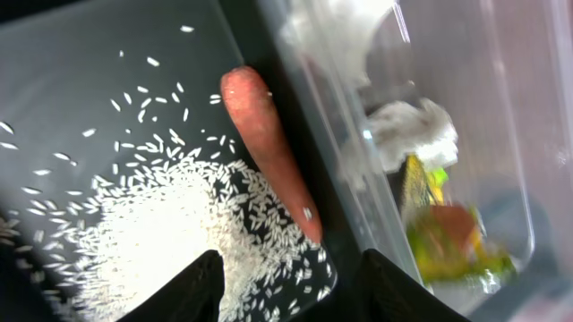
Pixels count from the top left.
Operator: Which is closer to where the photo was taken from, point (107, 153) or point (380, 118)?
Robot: point (107, 153)
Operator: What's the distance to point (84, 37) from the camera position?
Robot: 157 mm
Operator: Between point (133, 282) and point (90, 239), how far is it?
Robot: 37 mm
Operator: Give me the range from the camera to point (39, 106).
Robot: 154 mm
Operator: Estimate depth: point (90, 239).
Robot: 170 mm
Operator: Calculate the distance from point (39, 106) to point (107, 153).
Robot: 40 mm
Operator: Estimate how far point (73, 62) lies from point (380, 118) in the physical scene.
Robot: 185 mm
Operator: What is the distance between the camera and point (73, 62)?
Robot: 157 mm
